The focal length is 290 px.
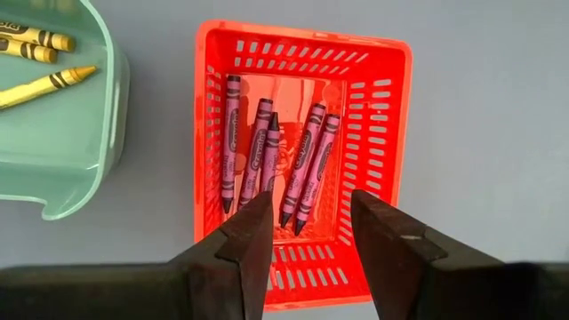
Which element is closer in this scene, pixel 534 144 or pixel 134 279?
pixel 134 279

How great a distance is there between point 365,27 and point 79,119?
0.651ft

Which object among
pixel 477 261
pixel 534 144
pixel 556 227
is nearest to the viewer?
pixel 477 261

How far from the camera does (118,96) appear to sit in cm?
14.5

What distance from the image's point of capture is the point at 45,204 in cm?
14.3

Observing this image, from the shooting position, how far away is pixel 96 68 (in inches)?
6.77

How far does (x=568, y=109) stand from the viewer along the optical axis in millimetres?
258

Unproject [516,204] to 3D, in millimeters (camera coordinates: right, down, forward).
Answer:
(215, 41, 263)

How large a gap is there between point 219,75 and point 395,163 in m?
0.114

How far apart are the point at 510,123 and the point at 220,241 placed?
28.2 centimetres

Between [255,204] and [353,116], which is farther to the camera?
[353,116]

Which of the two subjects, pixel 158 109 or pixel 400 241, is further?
pixel 158 109

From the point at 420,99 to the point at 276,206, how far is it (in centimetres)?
13.9

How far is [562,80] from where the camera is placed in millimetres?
251

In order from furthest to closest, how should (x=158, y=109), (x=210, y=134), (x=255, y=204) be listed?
(x=158, y=109) > (x=210, y=134) > (x=255, y=204)

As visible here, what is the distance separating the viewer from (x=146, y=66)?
0.591 feet

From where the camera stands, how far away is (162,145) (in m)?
0.190

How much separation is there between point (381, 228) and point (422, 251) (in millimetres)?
17

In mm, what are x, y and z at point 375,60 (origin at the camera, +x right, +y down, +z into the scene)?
(54, -58, 166)

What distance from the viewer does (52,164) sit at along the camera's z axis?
0.573 ft

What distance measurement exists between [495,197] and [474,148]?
5.3 centimetres

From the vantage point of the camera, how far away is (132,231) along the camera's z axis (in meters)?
0.194

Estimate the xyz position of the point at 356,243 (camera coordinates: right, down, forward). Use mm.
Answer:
(26, 28, 99)
